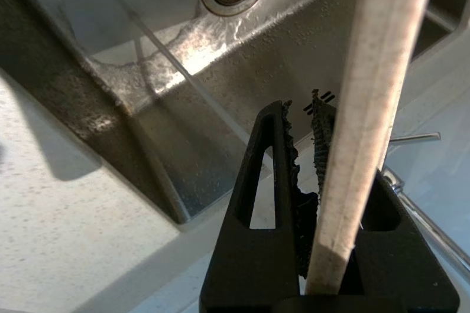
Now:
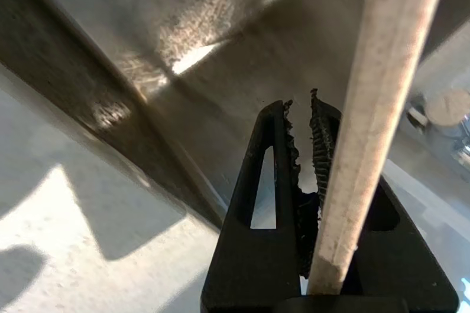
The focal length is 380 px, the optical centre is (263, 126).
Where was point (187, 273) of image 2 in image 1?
[143, 249]
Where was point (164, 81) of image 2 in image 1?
[146, 98]
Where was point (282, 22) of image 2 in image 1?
[248, 60]
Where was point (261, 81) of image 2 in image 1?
[223, 106]
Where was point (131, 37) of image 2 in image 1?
[123, 62]
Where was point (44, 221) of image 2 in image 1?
[39, 187]
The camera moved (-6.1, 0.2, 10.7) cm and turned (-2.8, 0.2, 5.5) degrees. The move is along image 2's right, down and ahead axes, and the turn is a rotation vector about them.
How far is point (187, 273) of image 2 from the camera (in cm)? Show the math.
Same point in image 1: (143, 249)
Lens distortion: small
With the camera's turn undone = (143, 249) rotated by (2.8, -0.2, -5.5) degrees = (155, 240)
Shift in y = 240 − 273 = -33 px
Pixels from centre = 240 − 126 = 114 px
Depth = (focal length × move down − pixels from centre × move ahead) / shift = (380 × 0.2 − 114 × 10.7) / (-33) = (76 − 1219.8) / (-33) = -1143.8 / (-33) = 34.7 cm
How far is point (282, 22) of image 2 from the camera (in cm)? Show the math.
Same point in image 1: (248, 60)
Lens distortion: small
With the camera's turn undone = (248, 60) rotated by (2.8, -0.2, -5.5) degrees = (239, 43)
Shift in x = 239 − 282 = -43 px
Pixels from centre = 239 − 263 = -24 px
Depth = (focal length × move right − pixels from centre × move ahead) / shift = (380 × (-6.1) − (-24) × 10.7) / (-43) = (-2318 − (-256.8)) / (-43) = -2061.2 / (-43) = 47.9 cm
